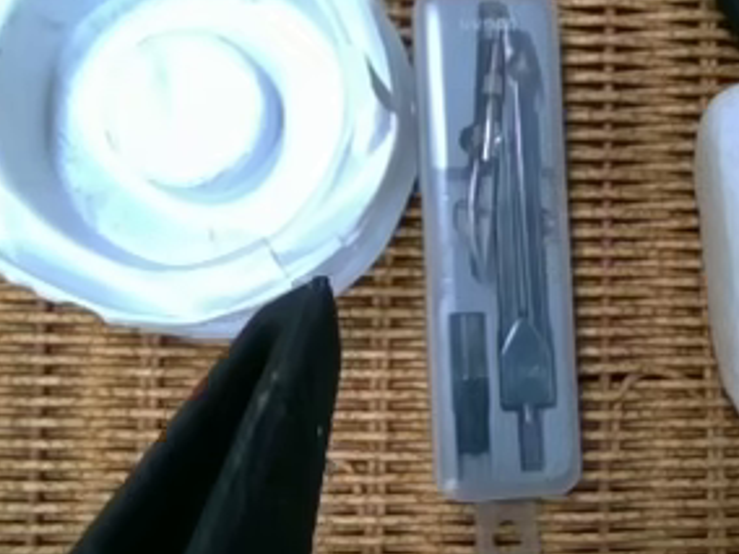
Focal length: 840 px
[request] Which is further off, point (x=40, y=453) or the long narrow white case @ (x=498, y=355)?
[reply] Point (x=40, y=453)
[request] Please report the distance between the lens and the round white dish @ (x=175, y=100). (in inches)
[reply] 8.2in
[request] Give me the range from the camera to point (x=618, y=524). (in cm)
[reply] 20.9cm
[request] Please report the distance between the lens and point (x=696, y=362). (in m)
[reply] 0.211m
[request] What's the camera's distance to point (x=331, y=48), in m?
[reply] 0.200m
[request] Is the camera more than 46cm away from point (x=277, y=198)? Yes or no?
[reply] No
